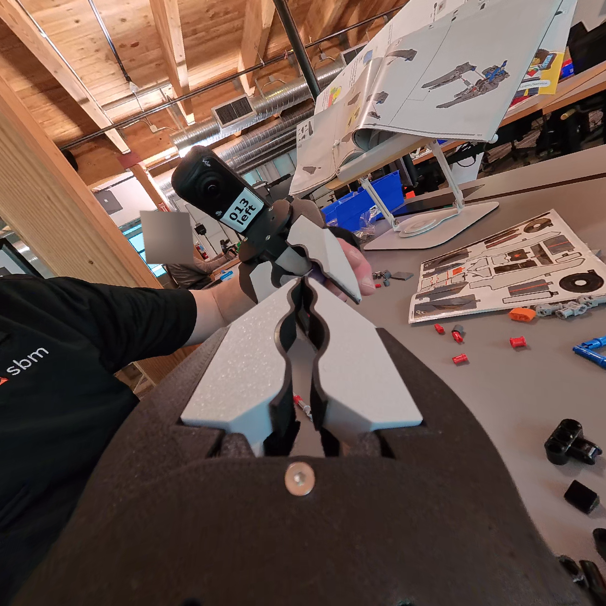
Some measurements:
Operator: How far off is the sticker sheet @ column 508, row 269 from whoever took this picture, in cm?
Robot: Looks like 25.9 cm.
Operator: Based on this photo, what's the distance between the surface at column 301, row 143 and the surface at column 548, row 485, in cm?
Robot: Roughly 74.2 cm.
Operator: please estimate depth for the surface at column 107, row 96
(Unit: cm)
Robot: Roughly 365.2 cm.
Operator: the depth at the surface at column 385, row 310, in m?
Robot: Approximately 0.323 m.
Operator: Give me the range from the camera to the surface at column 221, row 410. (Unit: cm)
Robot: Around 6.6 cm.
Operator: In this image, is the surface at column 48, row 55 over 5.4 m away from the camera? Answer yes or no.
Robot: No.
